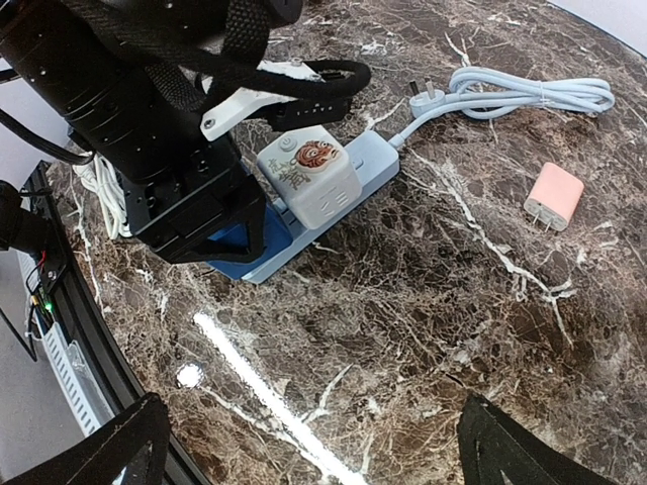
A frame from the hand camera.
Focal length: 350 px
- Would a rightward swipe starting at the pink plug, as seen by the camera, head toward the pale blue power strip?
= no
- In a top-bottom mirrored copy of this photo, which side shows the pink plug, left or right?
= right
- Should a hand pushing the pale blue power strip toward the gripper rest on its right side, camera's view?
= yes
